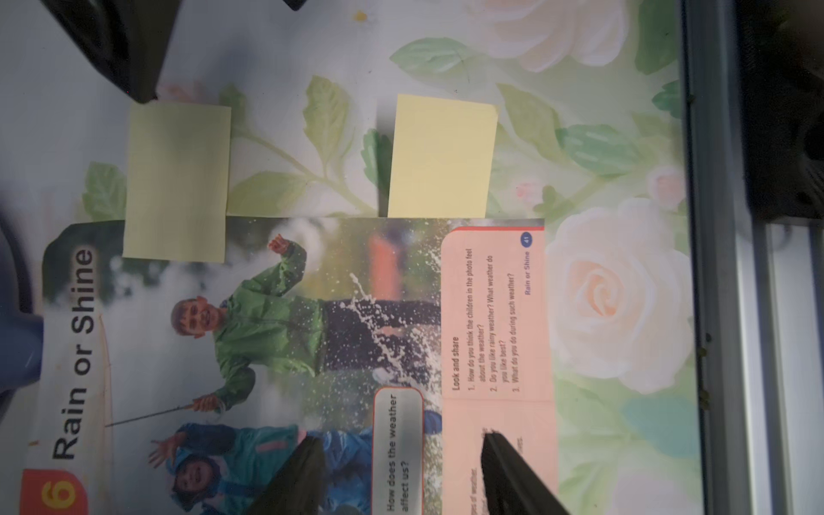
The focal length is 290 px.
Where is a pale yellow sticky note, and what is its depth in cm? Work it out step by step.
Position in the image: (178, 134)
Endpoints: (173, 259), (180, 104)
Apparent span = sqrt((180 - 173)**2 + (259 - 104)**2) = 155 px
True span ~ 8.8 cm
Depth = focal length * true span / apparent span = 290 * 8.8 / 155 = 16.5 cm
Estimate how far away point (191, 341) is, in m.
0.15
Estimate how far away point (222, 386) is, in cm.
14.7
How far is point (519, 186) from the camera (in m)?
0.16
